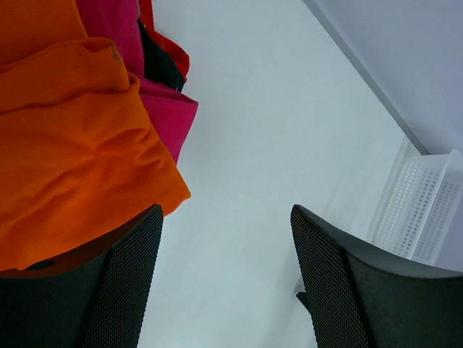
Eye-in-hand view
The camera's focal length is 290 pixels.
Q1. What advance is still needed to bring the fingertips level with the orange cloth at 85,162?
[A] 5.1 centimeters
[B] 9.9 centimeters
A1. A

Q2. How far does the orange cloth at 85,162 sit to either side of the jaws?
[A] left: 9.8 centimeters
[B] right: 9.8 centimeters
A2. A

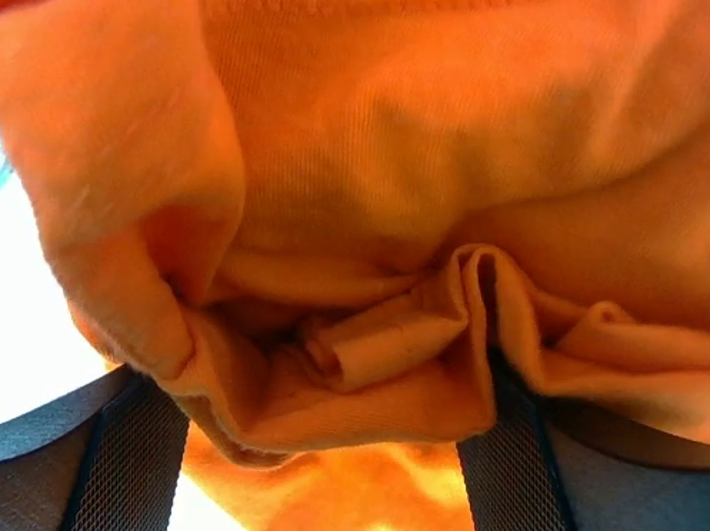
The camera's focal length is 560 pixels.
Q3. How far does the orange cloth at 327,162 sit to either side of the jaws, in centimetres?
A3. Right: 0.3 centimeters

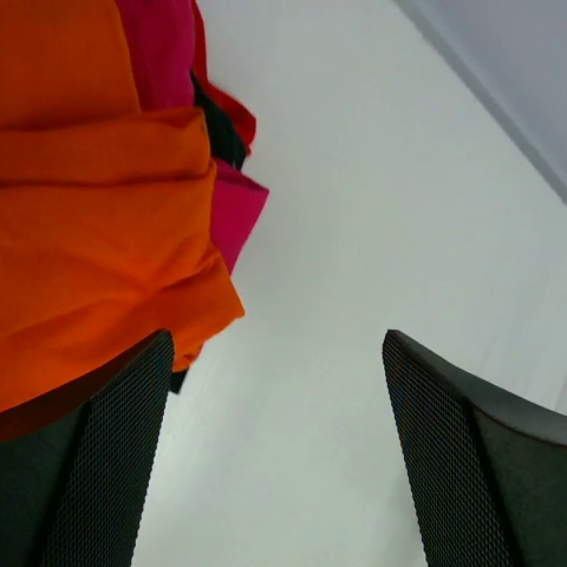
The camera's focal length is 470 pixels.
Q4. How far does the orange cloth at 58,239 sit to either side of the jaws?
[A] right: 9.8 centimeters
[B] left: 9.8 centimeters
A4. B

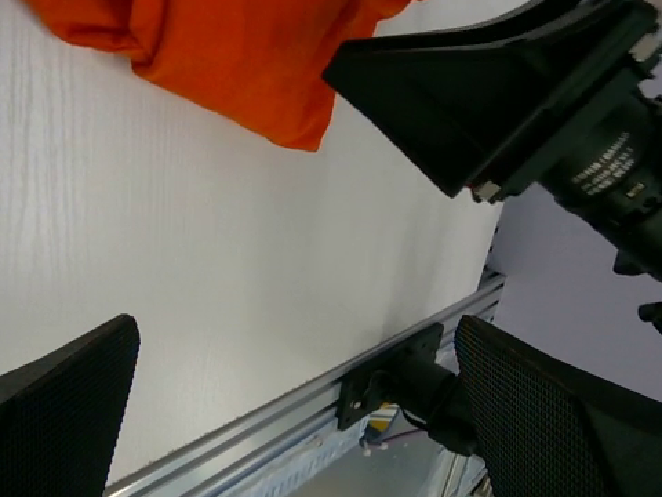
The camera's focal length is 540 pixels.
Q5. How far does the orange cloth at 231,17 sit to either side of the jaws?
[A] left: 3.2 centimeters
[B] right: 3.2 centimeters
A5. A

